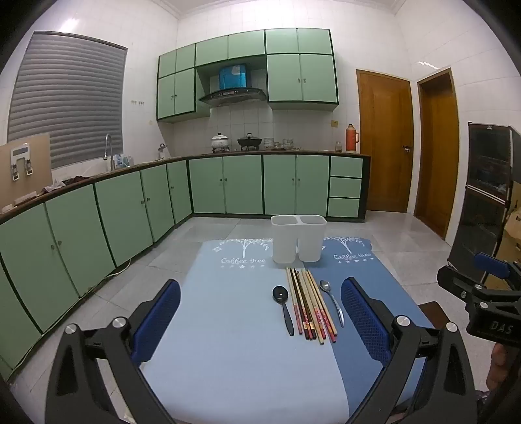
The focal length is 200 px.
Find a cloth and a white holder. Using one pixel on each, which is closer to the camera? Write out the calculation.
Cloth: pixel (228, 359), depth ≈ 28.1 cm
White holder: pixel (299, 238), depth ≈ 54.8 cm
Comparison: 28.1 < 54.8
Closer to the camera: cloth
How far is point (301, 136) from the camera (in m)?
2.414
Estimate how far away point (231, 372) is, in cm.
25.5
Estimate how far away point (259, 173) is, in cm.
217.5
